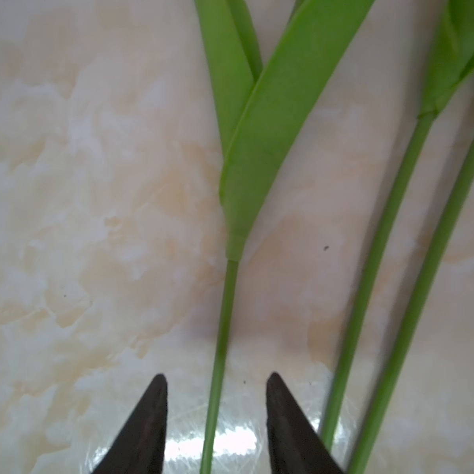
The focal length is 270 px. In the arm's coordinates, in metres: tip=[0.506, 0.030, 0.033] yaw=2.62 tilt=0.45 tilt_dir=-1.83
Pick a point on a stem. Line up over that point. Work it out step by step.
Stem: at (373, 420)
Where the gripper would land: (217, 364)
Gap right in the image ≈ 0.063 m
Gap up in the image ≈ -0.018 m
Image right, in the arm's axes = (cos(yaw), sin(yaw)) = (cos(2.62), sin(2.62)) = (-0.867, 0.498)
Image up, in the arm's axes = (-sin(yaw), cos(yaw)) = (-0.498, -0.867)
Move = gap right · image right + gap up · image up = 0.063 · (-0.867, 0.498) + (-0.018) · (-0.498, -0.867) = (-0.046, 0.047) m
New position = tip + move = (0.506, 0.030) + (-0.046, 0.047) = (0.460, 0.077) m
Length of the move = √((-0.046)² + 0.047²) = 0.066 m
Lined up before the move (within 0.02 m)? 0.066 ≥ 0.02, so no
